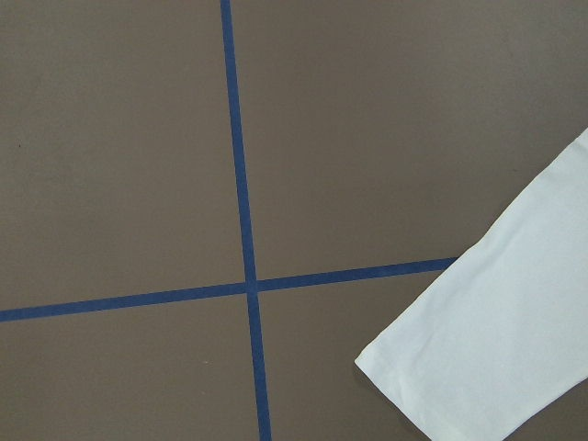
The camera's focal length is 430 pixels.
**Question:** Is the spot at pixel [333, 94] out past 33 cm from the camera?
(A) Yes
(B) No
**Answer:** A

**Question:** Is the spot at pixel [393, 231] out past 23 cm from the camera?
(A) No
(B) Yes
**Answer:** B

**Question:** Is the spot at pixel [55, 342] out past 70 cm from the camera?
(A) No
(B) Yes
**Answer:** A

